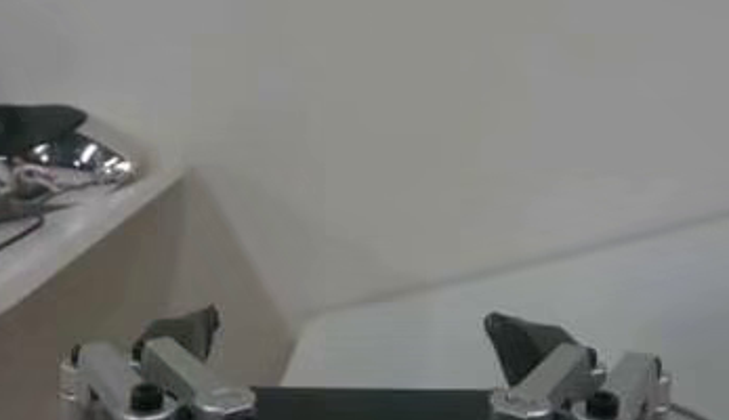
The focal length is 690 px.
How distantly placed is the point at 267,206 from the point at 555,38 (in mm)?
335

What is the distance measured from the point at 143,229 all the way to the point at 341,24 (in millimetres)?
316

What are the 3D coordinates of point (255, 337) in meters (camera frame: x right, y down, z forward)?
(-0.123, 0.141, 0.783)

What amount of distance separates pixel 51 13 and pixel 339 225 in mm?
377

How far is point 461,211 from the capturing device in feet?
2.332

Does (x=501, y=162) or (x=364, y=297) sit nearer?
(x=501, y=162)

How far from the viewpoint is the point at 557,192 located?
2.273 feet

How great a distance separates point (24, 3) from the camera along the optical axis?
69.6 cm

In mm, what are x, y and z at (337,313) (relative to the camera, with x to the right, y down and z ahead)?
(-30, 109, 747)

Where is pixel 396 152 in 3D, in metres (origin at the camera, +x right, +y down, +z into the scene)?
(0.031, -0.059, 0.701)

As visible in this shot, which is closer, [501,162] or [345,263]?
[501,162]

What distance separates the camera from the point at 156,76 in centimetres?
70.5

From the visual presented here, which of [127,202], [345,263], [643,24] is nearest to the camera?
[127,202]

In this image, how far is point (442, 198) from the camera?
709mm

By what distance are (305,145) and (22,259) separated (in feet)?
1.037

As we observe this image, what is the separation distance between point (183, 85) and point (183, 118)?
0.036 meters

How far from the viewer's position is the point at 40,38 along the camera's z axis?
0.706 m

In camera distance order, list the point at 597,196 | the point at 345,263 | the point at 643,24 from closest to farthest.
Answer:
the point at 643,24
the point at 597,196
the point at 345,263

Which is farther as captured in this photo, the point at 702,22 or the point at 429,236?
the point at 429,236

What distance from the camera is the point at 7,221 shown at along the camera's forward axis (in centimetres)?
64.7

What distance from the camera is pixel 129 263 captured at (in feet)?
2.537

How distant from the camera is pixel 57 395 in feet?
2.730

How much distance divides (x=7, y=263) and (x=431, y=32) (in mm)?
421
